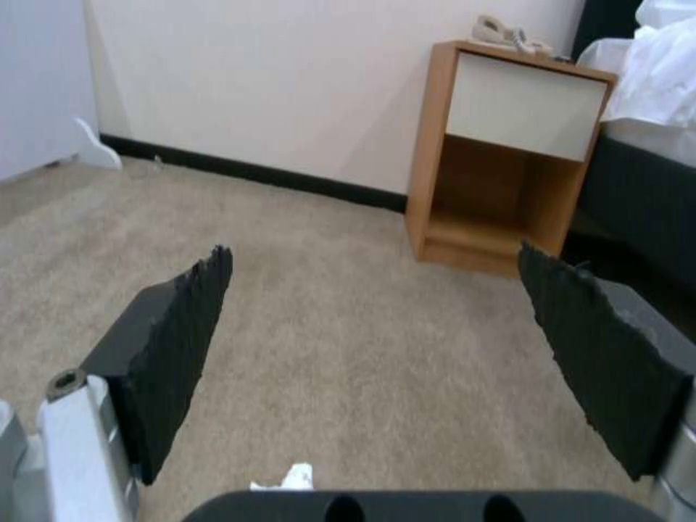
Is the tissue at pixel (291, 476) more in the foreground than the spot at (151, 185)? yes
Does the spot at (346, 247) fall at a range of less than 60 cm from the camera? no
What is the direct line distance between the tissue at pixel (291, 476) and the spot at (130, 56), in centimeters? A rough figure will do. 122 cm
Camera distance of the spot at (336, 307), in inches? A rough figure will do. 31 in
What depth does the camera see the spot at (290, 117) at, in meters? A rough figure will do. 1.21 m
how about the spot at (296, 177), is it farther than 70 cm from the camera yes
